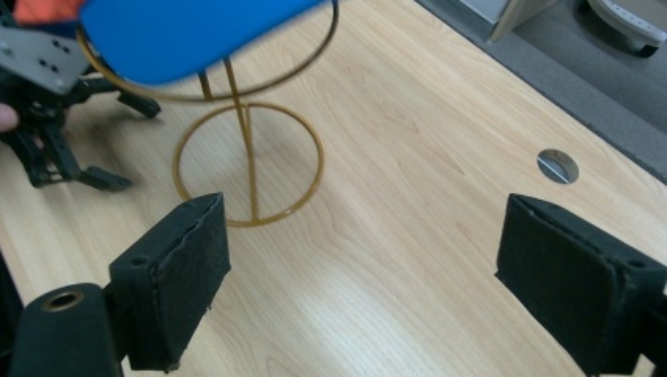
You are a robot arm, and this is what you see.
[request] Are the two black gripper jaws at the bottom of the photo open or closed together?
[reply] They are open, with a wide gap between them.
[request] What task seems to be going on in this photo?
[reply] Handling a blue object at a wire stand
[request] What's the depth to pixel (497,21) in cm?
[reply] 137.5 centimeters.
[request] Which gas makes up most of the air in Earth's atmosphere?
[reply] Nitrogen makes up most of Earth's atmosphere, at about 78 percent.
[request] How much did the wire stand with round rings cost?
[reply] The photo can't show what the stand cost, so I can't tell.
